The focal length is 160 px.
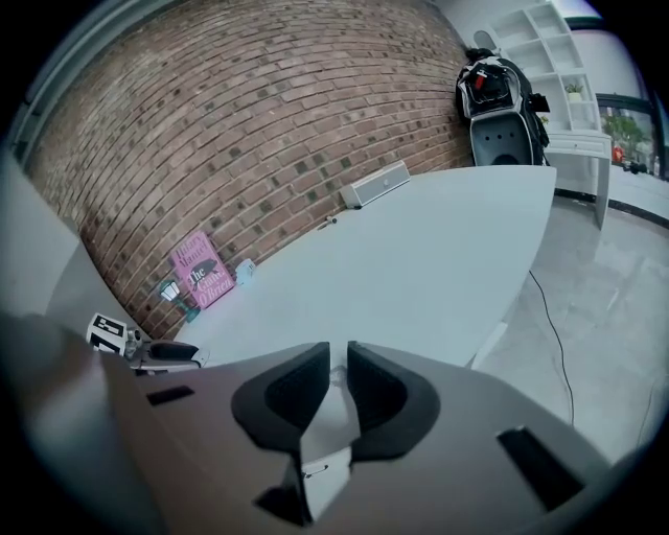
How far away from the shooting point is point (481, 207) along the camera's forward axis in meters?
0.20

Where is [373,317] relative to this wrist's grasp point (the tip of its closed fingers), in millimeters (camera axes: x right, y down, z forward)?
(41, -3, 42)

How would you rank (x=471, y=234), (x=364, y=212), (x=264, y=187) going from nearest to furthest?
1. (x=471, y=234)
2. (x=364, y=212)
3. (x=264, y=187)

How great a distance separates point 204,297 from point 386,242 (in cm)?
61.0

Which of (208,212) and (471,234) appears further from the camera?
(208,212)

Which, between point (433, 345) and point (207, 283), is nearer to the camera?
point (433, 345)

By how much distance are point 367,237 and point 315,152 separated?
0.48 metres

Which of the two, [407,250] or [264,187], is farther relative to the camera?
[264,187]

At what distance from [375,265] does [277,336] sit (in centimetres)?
16.2

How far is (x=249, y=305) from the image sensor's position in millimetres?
314

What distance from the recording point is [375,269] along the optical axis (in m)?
0.21

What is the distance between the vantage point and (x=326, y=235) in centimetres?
44.6

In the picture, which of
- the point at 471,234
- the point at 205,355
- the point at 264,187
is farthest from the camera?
the point at 264,187

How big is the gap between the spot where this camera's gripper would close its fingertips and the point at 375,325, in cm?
5.3

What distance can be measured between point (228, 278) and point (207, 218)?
0.24 metres

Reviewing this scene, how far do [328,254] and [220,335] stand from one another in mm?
286

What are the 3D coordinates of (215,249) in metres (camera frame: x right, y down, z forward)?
(-0.464, -0.063, 0.512)

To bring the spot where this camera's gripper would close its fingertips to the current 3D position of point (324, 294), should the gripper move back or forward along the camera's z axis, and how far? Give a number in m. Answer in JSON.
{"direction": "forward", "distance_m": 0.113}

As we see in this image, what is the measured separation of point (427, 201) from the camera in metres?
0.31

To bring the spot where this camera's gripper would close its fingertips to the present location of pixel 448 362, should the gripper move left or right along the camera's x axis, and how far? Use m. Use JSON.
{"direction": "right", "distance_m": 0.082}

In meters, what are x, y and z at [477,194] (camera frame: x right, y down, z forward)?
(0.267, -0.136, 0.231)

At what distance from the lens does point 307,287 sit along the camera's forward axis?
0.836 feet

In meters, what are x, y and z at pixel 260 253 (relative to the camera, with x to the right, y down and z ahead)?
(-0.303, -0.048, 0.583)

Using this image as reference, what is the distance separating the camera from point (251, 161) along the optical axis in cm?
46.7

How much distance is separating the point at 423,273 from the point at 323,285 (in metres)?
0.14

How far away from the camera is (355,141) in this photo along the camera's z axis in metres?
0.57

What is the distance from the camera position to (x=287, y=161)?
51.4 centimetres
